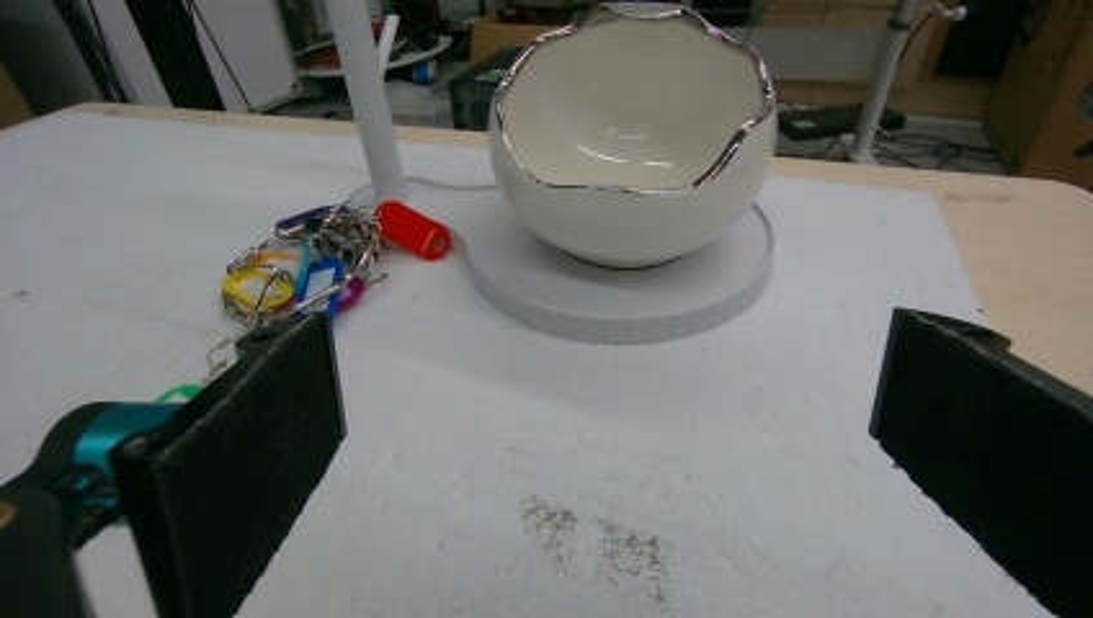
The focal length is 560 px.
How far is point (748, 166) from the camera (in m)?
0.234
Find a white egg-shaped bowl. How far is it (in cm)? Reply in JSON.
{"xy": [632, 142], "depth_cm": 31.3}
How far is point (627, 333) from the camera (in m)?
0.253
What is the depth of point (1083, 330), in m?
0.255
